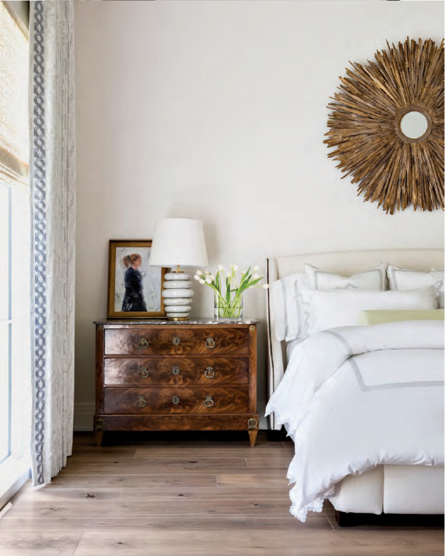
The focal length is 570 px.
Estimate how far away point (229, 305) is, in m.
3.555
